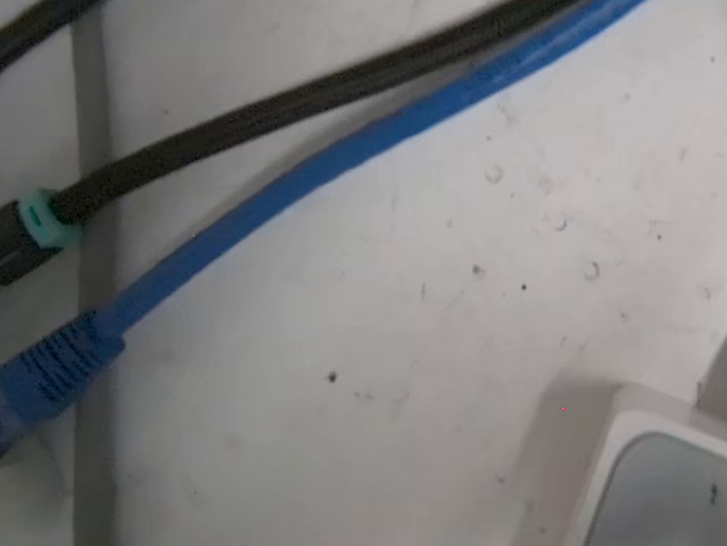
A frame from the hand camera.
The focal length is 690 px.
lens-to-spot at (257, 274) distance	169 mm.
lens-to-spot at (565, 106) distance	143 mm.
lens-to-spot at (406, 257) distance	157 mm.
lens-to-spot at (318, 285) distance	164 mm.
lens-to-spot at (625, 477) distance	121 mm.
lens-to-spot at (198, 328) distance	175 mm.
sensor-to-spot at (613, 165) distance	140 mm.
